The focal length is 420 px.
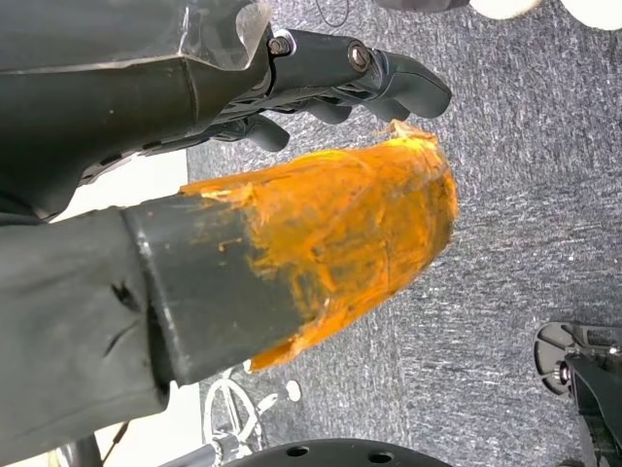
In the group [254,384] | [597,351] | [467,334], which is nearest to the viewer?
[597,351]

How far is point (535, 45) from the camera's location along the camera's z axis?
497 millimetres

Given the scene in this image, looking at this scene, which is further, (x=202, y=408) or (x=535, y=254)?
(x=202, y=408)

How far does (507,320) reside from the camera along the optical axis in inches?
21.57

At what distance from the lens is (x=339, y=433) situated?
32.49 inches

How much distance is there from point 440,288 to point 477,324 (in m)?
0.076

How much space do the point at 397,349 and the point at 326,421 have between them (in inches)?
10.69

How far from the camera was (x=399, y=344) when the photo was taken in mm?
695

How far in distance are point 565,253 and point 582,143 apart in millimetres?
131

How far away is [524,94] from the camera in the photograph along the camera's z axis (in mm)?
512

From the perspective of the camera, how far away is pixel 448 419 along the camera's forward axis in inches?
24.85

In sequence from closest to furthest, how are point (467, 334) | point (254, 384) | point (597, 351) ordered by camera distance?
1. point (597, 351)
2. point (467, 334)
3. point (254, 384)

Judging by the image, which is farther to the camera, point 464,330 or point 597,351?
point 464,330

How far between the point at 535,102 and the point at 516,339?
0.306 metres

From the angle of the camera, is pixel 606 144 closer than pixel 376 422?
Yes

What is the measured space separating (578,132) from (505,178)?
10.0 cm

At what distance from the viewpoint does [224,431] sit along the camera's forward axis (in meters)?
1.135

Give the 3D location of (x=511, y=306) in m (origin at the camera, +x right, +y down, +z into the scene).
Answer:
(0.269, 0.098, 0.544)

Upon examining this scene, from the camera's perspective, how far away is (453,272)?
60.9 centimetres

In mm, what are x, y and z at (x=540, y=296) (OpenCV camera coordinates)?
(293, 80, 513)

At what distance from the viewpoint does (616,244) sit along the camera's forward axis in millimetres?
446

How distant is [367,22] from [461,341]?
1.747ft

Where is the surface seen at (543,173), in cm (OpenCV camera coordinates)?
(28.9, -7.4, 50.2)
